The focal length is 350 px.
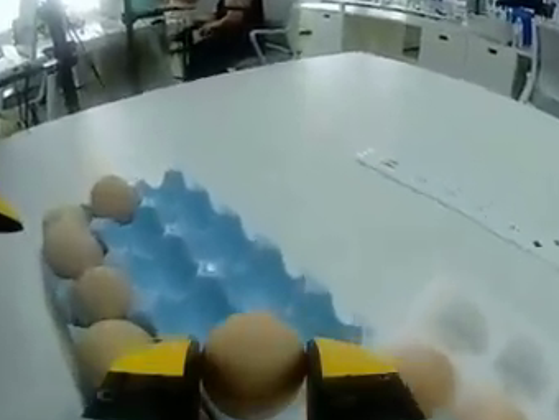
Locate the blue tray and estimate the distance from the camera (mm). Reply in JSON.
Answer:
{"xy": [199, 267], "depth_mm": 217}

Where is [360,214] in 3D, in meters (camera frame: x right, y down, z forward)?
(0.079, 0.005, 0.331)

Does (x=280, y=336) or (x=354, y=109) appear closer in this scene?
(x=280, y=336)

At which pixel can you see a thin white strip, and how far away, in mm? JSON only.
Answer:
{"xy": [462, 205], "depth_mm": 345}

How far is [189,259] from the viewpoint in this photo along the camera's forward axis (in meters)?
0.23

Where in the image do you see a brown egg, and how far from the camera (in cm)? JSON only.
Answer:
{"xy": [252, 353], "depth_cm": 10.6}

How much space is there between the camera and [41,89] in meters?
1.64

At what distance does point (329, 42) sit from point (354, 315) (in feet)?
10.68

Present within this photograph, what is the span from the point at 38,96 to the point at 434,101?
2.11 metres

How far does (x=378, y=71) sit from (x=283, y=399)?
2.782 feet

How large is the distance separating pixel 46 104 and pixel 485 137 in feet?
7.04

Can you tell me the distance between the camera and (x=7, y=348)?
18.2 cm

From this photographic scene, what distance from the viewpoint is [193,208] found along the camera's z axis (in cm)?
28.8

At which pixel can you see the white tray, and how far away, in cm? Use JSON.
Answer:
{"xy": [512, 359], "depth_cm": 16.2}

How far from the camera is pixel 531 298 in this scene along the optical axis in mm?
234

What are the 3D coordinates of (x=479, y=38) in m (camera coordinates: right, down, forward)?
(1.455, -1.168, 1.949)

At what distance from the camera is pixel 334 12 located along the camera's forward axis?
2.81 m

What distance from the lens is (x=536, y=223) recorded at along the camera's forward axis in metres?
0.32

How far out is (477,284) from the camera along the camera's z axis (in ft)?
0.83

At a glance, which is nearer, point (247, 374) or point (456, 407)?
point (247, 374)
